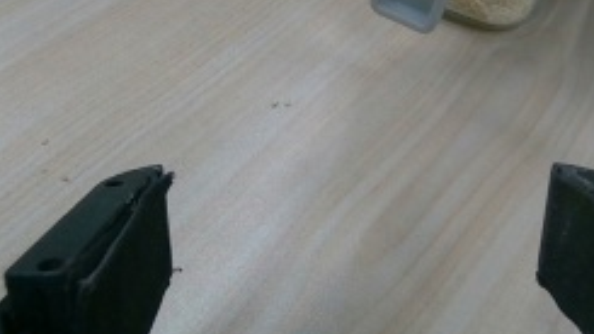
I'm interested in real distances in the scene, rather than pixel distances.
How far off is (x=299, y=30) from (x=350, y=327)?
0.105 metres

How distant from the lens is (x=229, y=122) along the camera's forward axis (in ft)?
0.530

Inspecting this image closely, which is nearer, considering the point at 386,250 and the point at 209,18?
the point at 386,250

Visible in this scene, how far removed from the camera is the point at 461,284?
138mm

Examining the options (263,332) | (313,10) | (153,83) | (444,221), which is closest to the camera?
(263,332)

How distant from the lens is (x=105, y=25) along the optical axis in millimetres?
180

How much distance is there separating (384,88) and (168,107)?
7.0cm

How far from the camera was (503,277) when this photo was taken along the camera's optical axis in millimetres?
139

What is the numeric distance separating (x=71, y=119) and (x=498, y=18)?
0.146 m

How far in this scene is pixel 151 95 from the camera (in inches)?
6.49

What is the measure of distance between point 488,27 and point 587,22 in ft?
0.140

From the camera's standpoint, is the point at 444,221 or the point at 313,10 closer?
the point at 444,221

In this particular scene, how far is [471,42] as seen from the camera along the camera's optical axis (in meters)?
0.189

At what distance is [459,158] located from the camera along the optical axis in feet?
0.525

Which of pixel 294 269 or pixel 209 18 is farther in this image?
pixel 209 18

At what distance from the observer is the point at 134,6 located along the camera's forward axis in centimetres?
18.6

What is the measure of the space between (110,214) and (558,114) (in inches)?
5.95

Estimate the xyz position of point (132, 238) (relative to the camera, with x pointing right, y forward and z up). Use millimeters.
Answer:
(-24, 79, -11)

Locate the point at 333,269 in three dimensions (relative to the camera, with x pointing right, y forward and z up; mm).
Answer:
(10, 138, -27)

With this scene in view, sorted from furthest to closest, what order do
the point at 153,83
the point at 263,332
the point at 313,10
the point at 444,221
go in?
the point at 313,10 > the point at 153,83 > the point at 444,221 > the point at 263,332

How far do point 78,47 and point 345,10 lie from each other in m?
0.093

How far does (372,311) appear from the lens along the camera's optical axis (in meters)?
0.132

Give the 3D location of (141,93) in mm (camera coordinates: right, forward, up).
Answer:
(-48, 165, 23)
